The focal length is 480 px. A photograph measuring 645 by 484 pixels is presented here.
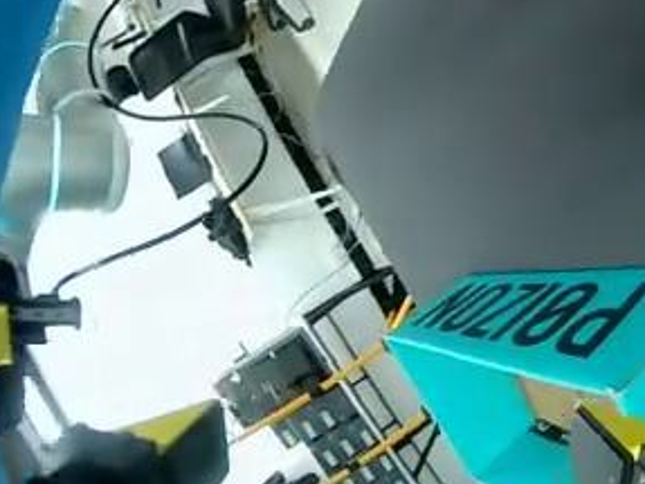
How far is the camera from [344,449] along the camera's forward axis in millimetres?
2637

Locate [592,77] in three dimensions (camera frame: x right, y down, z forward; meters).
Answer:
(0.212, -0.134, 0.318)

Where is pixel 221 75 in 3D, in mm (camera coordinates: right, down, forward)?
(-763, -1201, 3266)

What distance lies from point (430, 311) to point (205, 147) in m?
2.300

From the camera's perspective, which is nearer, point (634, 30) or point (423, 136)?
point (634, 30)

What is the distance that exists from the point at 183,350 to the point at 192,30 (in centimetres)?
187.9

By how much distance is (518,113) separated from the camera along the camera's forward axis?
0.419 metres

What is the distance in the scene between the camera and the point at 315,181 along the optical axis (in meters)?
3.324

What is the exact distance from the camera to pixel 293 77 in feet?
9.508

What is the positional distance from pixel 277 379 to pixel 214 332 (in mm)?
541

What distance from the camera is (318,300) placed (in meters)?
3.121

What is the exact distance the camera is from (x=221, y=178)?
8.836ft

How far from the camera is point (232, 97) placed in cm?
326.6

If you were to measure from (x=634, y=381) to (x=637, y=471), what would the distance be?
0.231 metres

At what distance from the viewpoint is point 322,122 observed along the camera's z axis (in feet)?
2.890

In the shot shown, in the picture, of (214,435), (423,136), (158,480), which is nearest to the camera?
(158,480)

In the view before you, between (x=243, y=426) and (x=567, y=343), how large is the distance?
259.6cm

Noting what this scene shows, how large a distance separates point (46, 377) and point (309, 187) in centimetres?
226.1

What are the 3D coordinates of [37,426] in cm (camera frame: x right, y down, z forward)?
(-177.8, 108.9, 234.4)

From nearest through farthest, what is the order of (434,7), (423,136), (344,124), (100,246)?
(434,7) < (423,136) < (344,124) < (100,246)

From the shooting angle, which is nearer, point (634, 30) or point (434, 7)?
point (634, 30)

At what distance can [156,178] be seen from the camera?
2.952m

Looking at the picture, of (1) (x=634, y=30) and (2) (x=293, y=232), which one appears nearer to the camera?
(1) (x=634, y=30)
